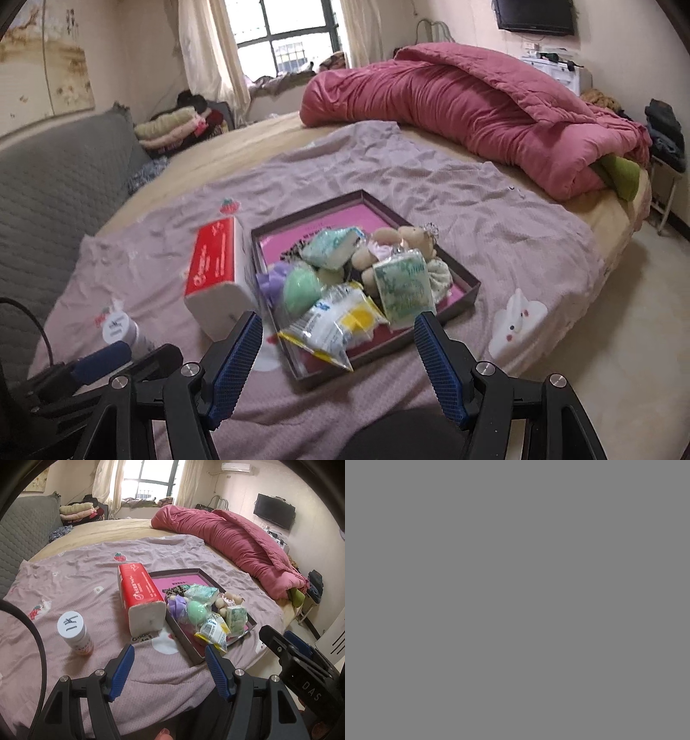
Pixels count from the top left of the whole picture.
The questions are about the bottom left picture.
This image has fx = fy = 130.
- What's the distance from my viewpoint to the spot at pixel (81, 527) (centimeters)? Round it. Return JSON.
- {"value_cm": 103}
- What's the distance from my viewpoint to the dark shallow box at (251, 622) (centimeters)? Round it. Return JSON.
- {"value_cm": 34}
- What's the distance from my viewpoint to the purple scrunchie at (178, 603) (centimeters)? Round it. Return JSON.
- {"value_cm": 29}
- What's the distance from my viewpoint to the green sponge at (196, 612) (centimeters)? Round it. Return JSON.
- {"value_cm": 27}
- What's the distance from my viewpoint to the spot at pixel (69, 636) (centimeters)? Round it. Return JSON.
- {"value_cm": 15}
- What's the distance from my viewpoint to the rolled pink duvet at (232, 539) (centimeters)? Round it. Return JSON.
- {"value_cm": 69}
